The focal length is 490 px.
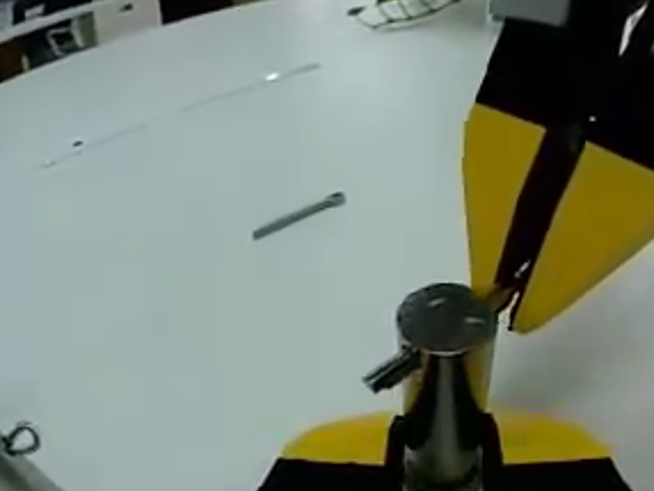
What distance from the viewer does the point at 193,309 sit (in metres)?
0.20

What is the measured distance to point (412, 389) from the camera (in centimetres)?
9.6

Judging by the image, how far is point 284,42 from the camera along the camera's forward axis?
598 millimetres

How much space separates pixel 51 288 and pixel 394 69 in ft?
1.19

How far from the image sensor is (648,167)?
0.07 m

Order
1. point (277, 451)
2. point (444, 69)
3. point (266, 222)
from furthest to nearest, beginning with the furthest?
point (444, 69)
point (266, 222)
point (277, 451)

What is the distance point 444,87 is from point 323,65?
0.490 feet

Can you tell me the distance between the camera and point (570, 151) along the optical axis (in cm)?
9.2

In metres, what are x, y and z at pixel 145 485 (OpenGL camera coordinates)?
(-0.061, -0.075, -0.132)

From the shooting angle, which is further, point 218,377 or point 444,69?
point 444,69

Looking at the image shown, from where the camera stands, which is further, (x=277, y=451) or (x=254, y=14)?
(x=254, y=14)

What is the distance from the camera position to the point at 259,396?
15.8cm

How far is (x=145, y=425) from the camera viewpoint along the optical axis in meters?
0.15

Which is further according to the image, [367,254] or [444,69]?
[444,69]

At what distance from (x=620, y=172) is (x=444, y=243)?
13.6cm

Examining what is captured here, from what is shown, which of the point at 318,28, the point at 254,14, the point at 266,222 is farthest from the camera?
the point at 254,14

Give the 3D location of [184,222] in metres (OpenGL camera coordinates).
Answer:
(-0.078, 0.011, -0.255)

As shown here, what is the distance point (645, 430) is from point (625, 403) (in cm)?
1.3

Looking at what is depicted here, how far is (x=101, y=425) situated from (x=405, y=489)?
0.11 metres

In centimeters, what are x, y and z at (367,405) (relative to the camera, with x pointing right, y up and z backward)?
(1.1, -5.1, -15.0)

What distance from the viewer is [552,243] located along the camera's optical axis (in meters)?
0.09

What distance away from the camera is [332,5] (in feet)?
2.77

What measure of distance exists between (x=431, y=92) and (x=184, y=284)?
10.51 inches
